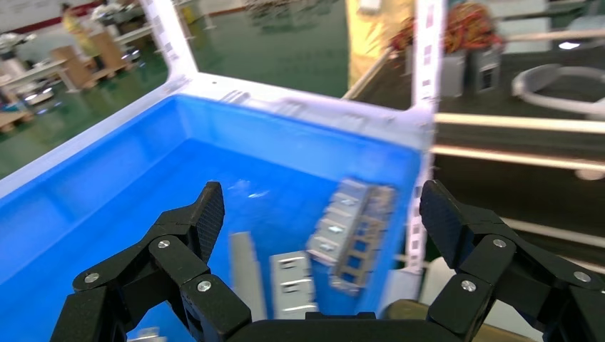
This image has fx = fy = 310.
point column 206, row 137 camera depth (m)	0.472
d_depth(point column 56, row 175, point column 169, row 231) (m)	0.221
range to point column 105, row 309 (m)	0.082
